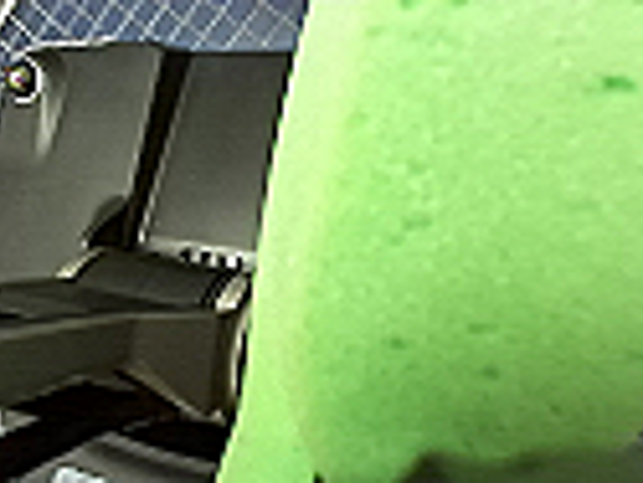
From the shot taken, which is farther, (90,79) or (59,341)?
(90,79)

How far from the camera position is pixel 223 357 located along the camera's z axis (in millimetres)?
308

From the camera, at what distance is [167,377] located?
10.74 inches

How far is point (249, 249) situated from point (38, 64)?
34.8 cm

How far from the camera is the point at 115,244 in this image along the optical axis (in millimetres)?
457

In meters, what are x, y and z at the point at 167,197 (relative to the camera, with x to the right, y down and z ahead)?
(-0.175, -0.049, 0.498)

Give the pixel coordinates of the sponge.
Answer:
[491, 218]

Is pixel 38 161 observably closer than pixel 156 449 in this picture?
No

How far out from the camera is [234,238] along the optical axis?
470 mm

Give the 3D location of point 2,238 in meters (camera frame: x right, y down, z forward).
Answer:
(-0.375, -0.003, 0.502)

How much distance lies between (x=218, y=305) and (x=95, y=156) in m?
0.280

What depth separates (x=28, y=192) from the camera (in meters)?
0.505

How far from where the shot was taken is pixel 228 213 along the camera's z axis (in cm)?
47.8

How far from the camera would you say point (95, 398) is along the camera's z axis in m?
0.260

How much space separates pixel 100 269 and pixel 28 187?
8.83 inches

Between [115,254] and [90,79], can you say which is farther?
[90,79]

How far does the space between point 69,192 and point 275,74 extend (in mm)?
270

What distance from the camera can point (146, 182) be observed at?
1.610ft
